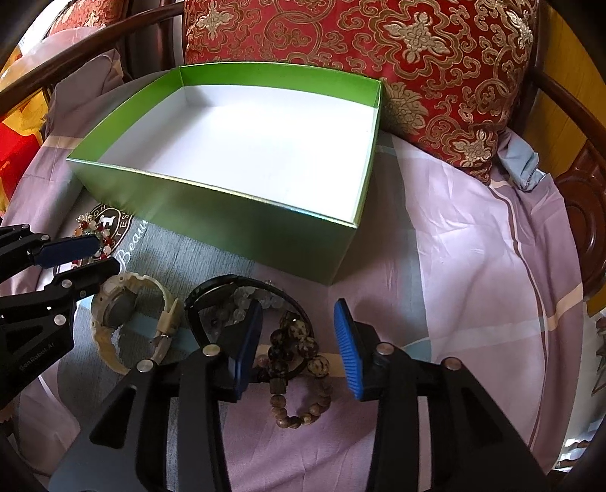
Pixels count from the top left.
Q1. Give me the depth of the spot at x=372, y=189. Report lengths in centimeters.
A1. 20.2

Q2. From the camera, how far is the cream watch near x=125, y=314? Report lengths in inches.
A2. 5.0

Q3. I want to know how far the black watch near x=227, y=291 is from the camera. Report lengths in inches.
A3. 5.4

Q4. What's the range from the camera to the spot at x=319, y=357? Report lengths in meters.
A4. 0.127

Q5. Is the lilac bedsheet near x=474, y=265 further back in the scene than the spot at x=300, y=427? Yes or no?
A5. Yes

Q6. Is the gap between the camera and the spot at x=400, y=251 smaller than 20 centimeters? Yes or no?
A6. Yes

